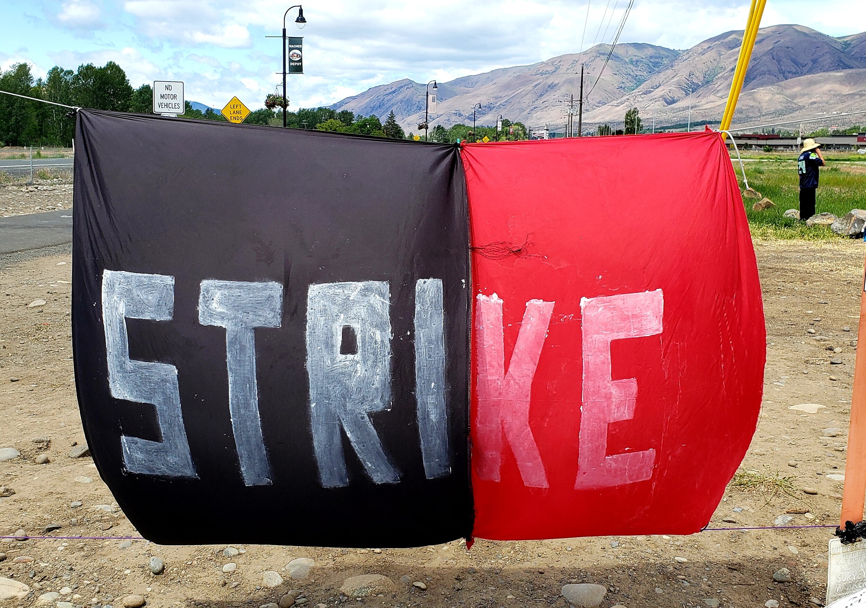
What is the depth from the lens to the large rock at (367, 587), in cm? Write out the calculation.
Opposite edges: (340, 590), (393, 582)
Actual size parallel to the image plane ≈ 22.6 cm
Apparent size = √((393 − 340)² + (590 − 582)²) = 54 px
Focal length ≈ 740 px
Distance from the camera = focal length × actual size ÷ apparent size = 740 × 22.6 ÷ 54 = 309.7 cm
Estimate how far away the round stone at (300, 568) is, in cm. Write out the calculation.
Opposite edges: (285, 566), (313, 566)
Actual size parallel to the image plane ≈ 12.5 cm
Apparent size = 313 − 285 = 28 px
Distance from the camera = focal length × actual size ÷ apparent size = 740 × 12.5 ÷ 28 = 330.4 cm
